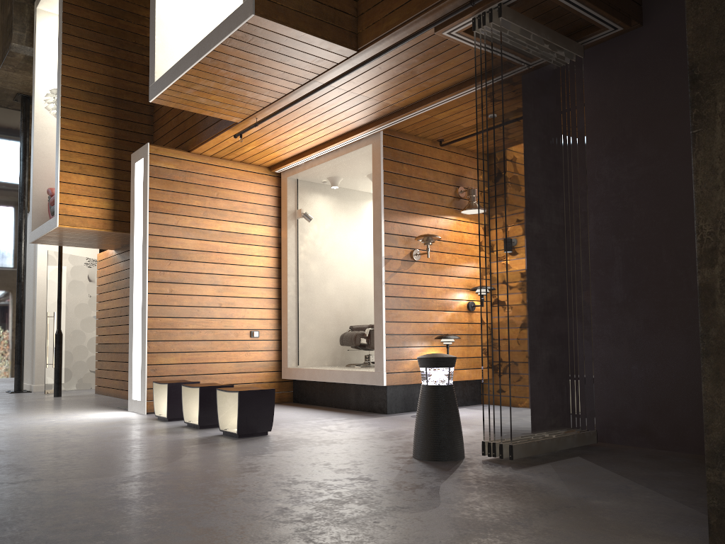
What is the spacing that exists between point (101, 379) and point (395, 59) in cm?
720

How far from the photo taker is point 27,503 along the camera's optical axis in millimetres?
3082

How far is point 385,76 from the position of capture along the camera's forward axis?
5.41 meters

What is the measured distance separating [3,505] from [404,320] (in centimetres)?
436

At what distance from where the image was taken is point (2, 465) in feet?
13.5

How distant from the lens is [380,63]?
517 centimetres

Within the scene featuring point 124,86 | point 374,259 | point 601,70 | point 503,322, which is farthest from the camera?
point 124,86

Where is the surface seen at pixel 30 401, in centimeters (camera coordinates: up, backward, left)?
(-138, -885, 468)

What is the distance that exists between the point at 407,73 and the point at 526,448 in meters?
3.25

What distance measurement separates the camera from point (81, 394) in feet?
32.5

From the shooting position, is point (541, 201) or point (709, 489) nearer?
point (709, 489)

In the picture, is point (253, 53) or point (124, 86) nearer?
point (253, 53)

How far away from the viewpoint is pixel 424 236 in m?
6.61

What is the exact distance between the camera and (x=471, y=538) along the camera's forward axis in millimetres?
2464

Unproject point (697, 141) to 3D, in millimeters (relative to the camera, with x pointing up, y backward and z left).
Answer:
(602, -2329, -1245)

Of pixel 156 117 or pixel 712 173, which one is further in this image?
pixel 156 117

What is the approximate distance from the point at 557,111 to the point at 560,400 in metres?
2.04

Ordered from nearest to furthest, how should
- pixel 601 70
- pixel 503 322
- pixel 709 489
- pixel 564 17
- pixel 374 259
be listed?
pixel 709 489 < pixel 503 322 < pixel 564 17 < pixel 601 70 < pixel 374 259

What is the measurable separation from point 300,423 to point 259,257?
2727 millimetres

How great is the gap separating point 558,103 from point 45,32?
789 cm

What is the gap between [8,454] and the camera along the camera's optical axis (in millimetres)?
4507

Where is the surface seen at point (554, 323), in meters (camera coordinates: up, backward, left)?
(-0.14, -4.31, -1.31)

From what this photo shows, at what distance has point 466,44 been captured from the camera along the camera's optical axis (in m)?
4.71
